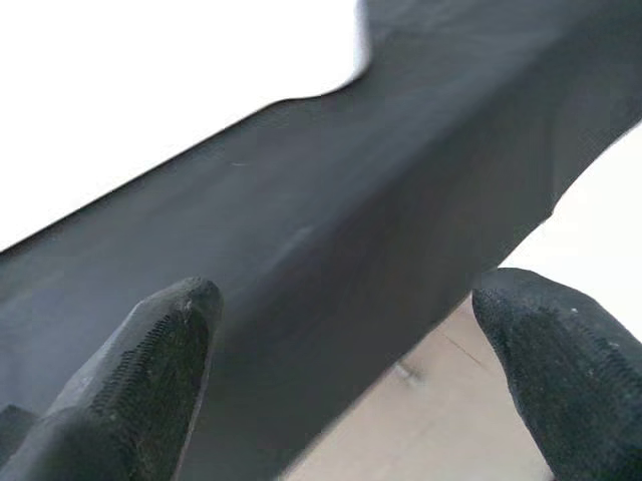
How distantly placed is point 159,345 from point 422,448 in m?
0.807

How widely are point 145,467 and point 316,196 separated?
132 millimetres

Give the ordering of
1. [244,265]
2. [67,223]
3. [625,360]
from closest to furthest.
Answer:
[625,360] < [244,265] < [67,223]

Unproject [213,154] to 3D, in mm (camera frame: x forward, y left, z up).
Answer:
(214, 60, 47)

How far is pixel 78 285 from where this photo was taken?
0.178 m

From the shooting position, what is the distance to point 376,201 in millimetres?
175

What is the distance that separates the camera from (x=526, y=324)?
78mm

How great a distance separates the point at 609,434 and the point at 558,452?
0.044 feet

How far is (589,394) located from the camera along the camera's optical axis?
6.4 cm

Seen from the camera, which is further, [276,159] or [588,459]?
[276,159]

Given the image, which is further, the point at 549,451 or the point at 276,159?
the point at 276,159

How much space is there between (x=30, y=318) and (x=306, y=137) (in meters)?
0.150

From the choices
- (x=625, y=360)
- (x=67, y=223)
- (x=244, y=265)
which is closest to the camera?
(x=625, y=360)

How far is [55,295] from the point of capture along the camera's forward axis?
17.8 centimetres

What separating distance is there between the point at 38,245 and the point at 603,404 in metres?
0.235

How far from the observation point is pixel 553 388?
0.072 m

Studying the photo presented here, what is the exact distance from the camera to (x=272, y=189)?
0.617 ft

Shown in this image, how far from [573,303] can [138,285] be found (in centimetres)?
15.7

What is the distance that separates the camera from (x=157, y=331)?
0.071 meters

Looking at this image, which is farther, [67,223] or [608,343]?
[67,223]

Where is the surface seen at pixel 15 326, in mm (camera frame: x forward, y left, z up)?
(170, 132, -35)

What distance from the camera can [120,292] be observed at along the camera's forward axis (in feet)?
0.555

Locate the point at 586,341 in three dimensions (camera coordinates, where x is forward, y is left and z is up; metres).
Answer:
(0.065, -0.043, -0.016)
